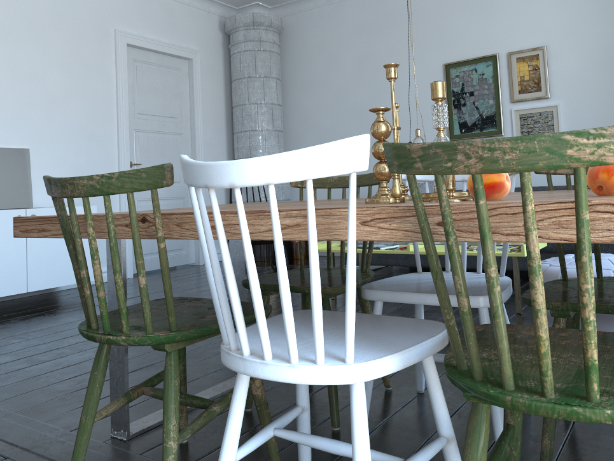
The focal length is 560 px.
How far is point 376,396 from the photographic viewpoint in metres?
2.13

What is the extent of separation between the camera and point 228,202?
6.80 metres

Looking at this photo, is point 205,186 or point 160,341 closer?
point 205,186

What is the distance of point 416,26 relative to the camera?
19.1 feet

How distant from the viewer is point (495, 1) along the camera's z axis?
534cm

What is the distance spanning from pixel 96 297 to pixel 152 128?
2.07 meters

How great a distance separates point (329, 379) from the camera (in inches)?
40.5

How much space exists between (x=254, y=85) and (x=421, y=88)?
193cm

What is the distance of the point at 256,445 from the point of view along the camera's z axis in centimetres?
130

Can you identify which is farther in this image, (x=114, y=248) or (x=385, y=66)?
(x=385, y=66)

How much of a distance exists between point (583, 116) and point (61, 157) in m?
4.74

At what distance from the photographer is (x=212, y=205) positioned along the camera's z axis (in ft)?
3.45

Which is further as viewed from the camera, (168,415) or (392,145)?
(168,415)

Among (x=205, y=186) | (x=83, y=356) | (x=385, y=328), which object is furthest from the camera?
(x=83, y=356)

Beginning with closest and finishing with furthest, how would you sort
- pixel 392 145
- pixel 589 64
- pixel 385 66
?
pixel 392 145 → pixel 385 66 → pixel 589 64

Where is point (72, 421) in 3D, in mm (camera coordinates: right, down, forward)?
(-813, 653, 2036)

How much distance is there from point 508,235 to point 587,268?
141 mm

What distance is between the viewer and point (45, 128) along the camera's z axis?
15.9 feet

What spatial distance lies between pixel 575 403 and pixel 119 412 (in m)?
1.47

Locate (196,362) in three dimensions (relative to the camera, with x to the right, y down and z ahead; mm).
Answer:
(-507, 597, 2660)

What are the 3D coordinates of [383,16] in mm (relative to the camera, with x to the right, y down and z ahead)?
(862, -2377, 6026)

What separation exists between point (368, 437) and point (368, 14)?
5828 millimetres

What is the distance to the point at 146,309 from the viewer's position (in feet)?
4.30
